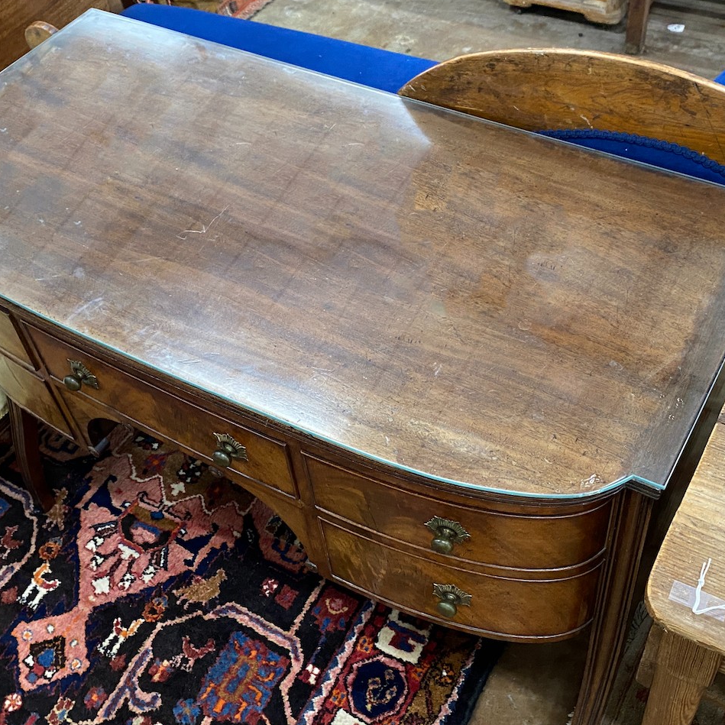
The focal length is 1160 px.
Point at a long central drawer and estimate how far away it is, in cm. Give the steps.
Location: (168, 414)
Opposite edges: (30, 334), (293, 477)
Apparent size = sqrt((293 - 30)^2 + (477 - 334)^2) = 299 px
Physical size: about 36.3 cm
Distance = focal length * physical size / apparent size = 1160 * 36.3 / 299 = 140.8 cm
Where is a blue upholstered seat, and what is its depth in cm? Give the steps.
Location: (289, 46)
Opposite edges: (125, 10), (428, 68)
Apparent size = sqrt((428 - 125)^2 + (68 - 10)^2) = 309 px
Physical size: about 56.1 cm
Distance = focal length * physical size / apparent size = 1160 * 56.1 / 309 = 210.6 cm
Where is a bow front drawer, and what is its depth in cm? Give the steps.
Location: (464, 522)
Opposite edges: (314, 492), (604, 548)
Apparent size = sqrt((604 - 314)^2 + (548 - 492)^2) = 295 px
Physical size: about 31.7 cm
Distance = focal length * physical size / apparent size = 1160 * 31.7 / 295 = 124.7 cm
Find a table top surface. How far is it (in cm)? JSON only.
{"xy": [344, 258], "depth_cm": 134.5}
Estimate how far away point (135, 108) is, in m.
1.572
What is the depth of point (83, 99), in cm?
159.9
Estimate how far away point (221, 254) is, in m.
1.369
